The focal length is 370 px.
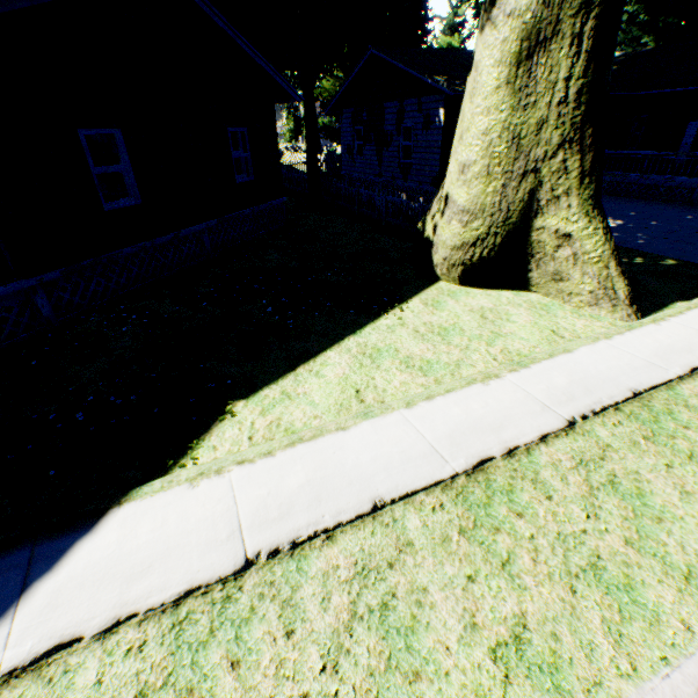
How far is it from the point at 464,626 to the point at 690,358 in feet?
18.6

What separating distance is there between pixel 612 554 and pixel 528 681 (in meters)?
1.35

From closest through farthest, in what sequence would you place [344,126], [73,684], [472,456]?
[73,684] < [472,456] < [344,126]

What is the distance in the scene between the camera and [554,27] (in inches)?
260

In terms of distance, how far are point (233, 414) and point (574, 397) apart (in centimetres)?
463

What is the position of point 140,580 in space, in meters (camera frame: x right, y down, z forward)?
(-1.76, 1.95, 3.14)

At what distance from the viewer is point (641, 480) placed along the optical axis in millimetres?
3846

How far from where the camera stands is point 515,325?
7.12 m

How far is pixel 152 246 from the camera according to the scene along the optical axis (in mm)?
9664

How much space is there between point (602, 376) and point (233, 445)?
207 inches

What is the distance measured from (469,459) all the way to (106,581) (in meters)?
3.62

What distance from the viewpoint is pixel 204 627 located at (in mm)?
2819

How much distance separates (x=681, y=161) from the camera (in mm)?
22282

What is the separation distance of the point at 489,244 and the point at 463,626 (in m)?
7.36

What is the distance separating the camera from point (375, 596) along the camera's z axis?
9.75ft

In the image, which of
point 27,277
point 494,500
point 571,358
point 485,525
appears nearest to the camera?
point 485,525

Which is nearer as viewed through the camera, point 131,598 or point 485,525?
point 131,598

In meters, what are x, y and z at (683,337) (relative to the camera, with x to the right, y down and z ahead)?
(5.68, -0.18, 6.32)

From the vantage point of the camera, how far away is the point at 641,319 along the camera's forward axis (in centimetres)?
704

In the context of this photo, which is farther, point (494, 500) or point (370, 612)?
point (494, 500)

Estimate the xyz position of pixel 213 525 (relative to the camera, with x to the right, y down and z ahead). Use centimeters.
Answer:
(-129, 169, 356)

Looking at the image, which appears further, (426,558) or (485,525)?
(485,525)

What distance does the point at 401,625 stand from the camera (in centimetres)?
279
